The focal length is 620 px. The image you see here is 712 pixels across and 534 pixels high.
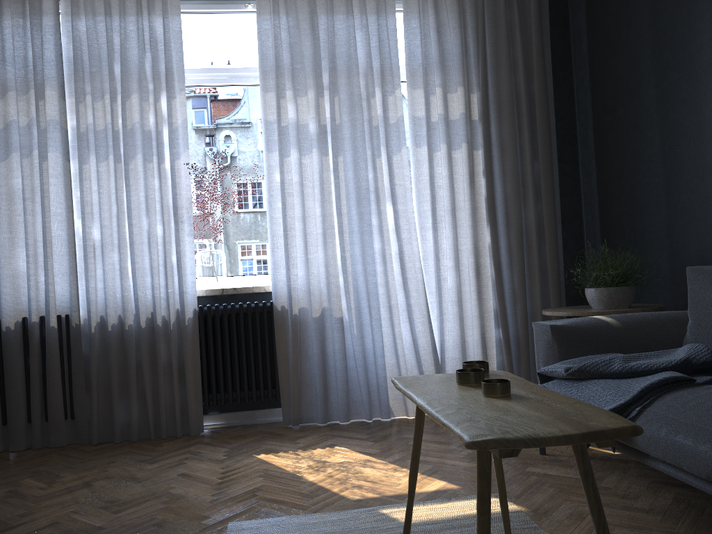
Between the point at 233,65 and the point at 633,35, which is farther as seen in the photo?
the point at 233,65

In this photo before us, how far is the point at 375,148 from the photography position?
366 centimetres

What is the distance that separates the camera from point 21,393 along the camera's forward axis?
345 centimetres

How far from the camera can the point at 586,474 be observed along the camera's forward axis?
115 cm

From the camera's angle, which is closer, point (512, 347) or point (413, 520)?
point (413, 520)

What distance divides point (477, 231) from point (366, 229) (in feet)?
2.27

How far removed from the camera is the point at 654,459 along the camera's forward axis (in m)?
1.88

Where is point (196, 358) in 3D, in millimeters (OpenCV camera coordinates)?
(-925, 473, 3575)

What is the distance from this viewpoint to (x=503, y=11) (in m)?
3.81

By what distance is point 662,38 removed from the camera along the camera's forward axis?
317 centimetres

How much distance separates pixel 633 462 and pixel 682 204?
1.34 meters

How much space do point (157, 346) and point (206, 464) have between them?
0.85 metres

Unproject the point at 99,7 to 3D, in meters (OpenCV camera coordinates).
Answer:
(-1.48, -1.54, 3.54)

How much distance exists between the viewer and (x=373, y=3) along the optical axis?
3767 millimetres

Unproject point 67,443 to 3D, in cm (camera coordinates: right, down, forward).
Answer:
(-164, 94, 349)

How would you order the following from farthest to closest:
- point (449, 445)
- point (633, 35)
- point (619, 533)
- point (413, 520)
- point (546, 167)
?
point (546, 167) → point (633, 35) → point (449, 445) → point (413, 520) → point (619, 533)

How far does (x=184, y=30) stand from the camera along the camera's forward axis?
13.1ft

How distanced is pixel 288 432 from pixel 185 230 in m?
1.30

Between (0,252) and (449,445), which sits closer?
(449,445)

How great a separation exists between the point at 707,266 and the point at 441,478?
141cm

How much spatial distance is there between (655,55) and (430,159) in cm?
130

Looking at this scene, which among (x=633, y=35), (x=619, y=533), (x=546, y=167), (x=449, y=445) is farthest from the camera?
(x=546, y=167)

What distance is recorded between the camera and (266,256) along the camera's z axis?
402cm
